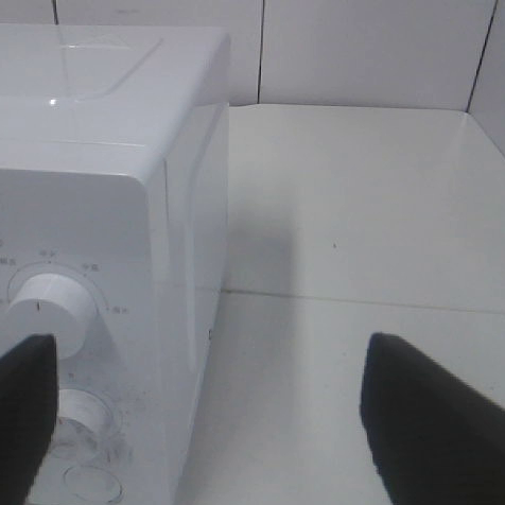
Input: Should the camera swing right or left to bring the round button located at (50,305) toward the centre of the view?
Output: left
Input: Would the horizontal pixel coordinate of the centre be smaller than that of the microwave located at (50,158)?
Output: no
